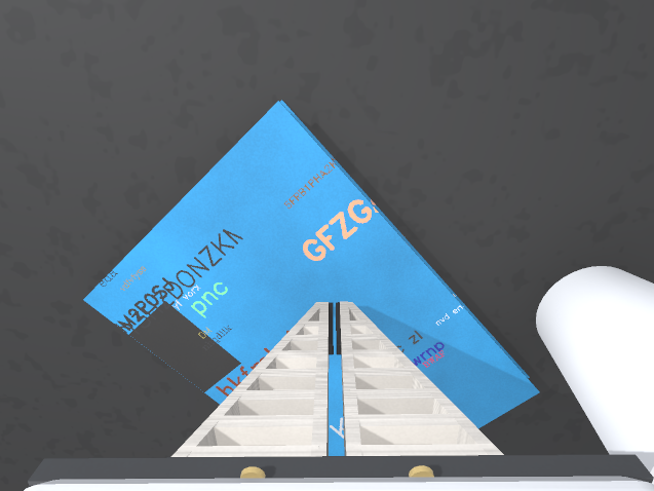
[request] Could you estimate how far the book near x=286, y=261 is from the camera? [cm]
[reply] 15.4
[request] Range to the surface at x=446, y=12? [cm]
[reply] 13.0
[request] What distance separates the surface at x=77, y=380 from the camera? [cm]
[reply] 19.1
[request] Any idea how far the surface at x=77, y=380 is from the book near x=286, y=261? [cm]
[reply] 13.0
[request] Less than 7 centimeters between the lens and the surface at x=452, y=128?
[reply] no
[request] Distance from the surface at x=446, y=12 to the surface at x=452, y=128? [cm]
[reply] 3.8
[request] If I'm looking through this camera, how far away is the surface at x=514, y=250? [cm]
[reply] 16.3
[request] At what distance from the camera does the surface at x=219, y=17 appear? [cm]
[reply] 13.1
